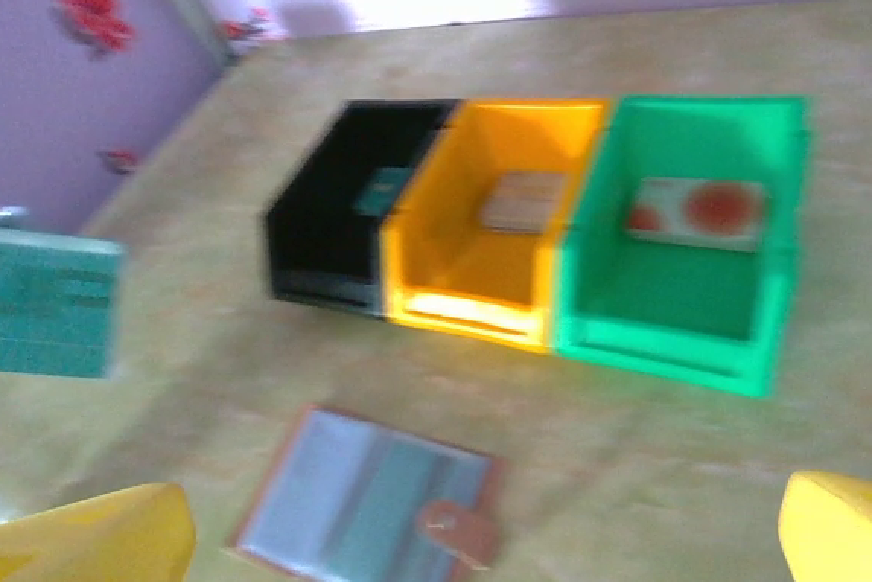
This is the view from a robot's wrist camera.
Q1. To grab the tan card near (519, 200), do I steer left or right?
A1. Right.

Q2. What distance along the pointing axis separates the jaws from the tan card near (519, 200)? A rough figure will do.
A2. Roughly 15 inches.

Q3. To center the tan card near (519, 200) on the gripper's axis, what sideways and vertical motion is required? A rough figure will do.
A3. Right: 1 inch; down: 3 inches.

